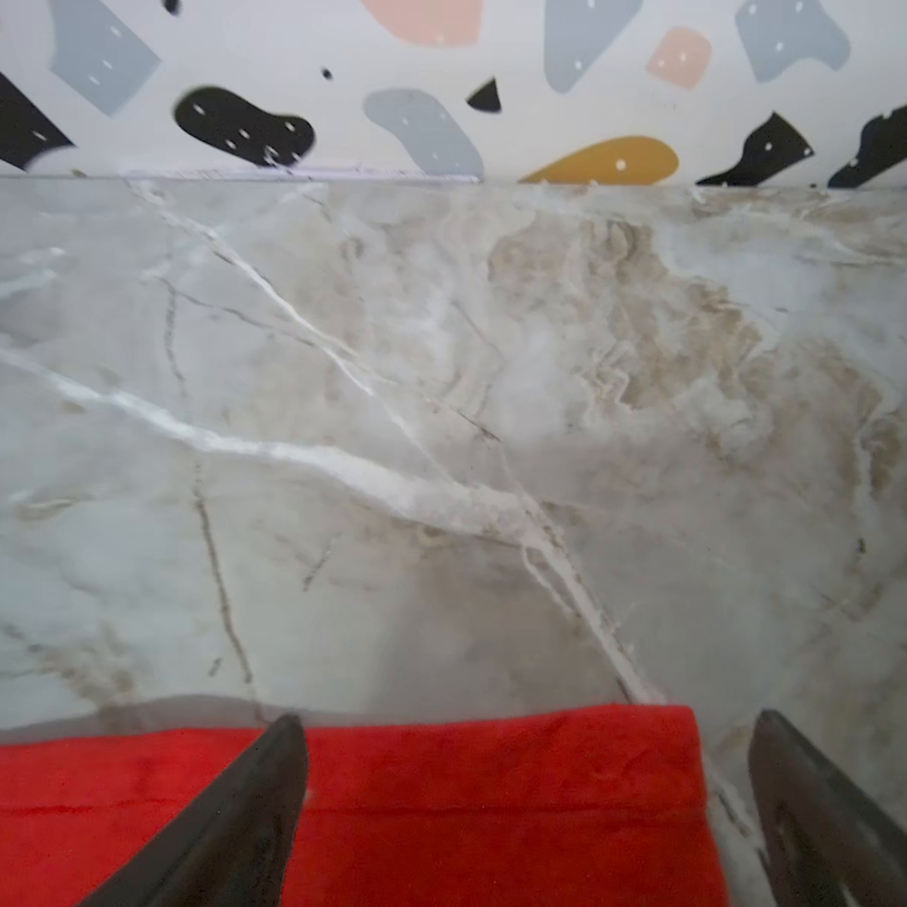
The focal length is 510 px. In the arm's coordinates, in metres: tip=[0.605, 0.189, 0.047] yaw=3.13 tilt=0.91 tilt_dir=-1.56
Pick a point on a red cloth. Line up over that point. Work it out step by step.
Red cloth: at (548, 810)
Spot straight below the gripper: (526, 732)
Error right in the picture ≈ 0.005 m
Error up in the picture ≈ -0.014 m
Picture right, in the arm's axes = (cos(yaw), sin(yaw)) = (cos(3.13), sin(3.13)) = (-1.000, 0.012)
Picture up, in the arm's axes = (-sin(yaw), cos(yaw)) = (-0.012, -1.000)
Move = error right × picture right + error up × picture up = 0.005 × (-1.000, 0.012) + (-0.014) × (-0.012, -1.000) = (-0.005, 0.014) m
Goal = tip + move = (0.605, 0.189) + (-0.005, 0.014) = (0.600, 0.203) m
Length of the move = √((-0.005)² + 0.014²) = 0.015 m
Lined up to begin with (within 0.02 m)? 0.015 < 0.02, so yes
